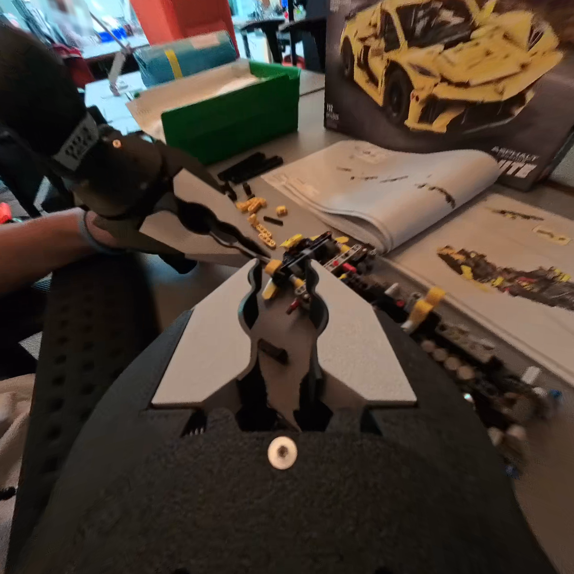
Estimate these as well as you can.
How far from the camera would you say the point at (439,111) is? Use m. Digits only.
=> 0.336
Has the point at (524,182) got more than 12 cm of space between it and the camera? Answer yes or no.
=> Yes
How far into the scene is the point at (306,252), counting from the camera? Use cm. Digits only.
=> 24.8
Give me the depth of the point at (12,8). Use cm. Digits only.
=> 221.8
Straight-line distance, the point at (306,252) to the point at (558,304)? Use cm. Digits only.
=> 22.3
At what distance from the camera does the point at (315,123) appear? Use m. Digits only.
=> 0.547
